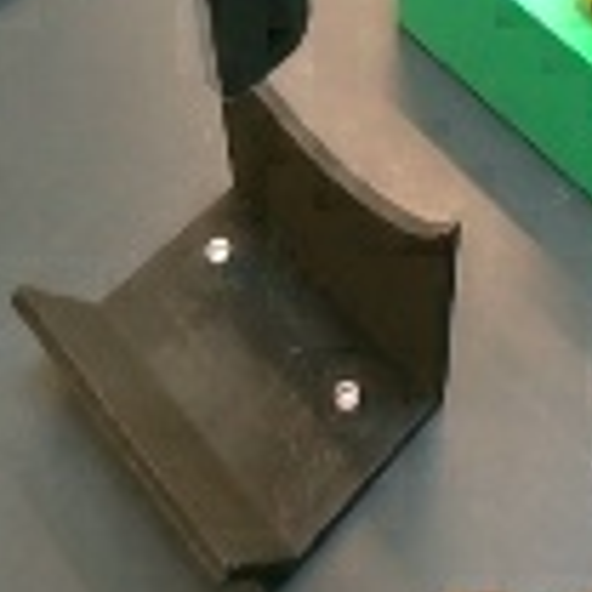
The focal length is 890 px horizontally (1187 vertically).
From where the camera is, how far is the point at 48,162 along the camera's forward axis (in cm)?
41.7

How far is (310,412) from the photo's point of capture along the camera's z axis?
1.093ft

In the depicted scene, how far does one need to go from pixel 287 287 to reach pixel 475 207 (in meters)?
0.089

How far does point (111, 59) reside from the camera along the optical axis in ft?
1.471

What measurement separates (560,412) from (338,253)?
9.7cm

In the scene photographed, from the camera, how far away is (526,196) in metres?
0.388

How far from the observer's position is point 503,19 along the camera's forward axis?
386 mm

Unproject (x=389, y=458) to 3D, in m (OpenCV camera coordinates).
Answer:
(0.035, 0.045, 0.324)

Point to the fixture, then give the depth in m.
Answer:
(253, 378), 0.343 m

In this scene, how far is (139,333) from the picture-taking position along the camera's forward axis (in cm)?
35.7

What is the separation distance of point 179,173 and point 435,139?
11.6cm

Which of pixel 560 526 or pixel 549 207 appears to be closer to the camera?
pixel 560 526

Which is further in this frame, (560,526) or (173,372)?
(173,372)

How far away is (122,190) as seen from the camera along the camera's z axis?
0.405 meters

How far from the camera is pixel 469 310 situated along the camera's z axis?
360mm

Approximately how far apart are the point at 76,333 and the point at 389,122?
0.165 meters

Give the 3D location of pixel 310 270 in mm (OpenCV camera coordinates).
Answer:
(7, -7, 364)

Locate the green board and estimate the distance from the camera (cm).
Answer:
(520, 59), 38.7 cm
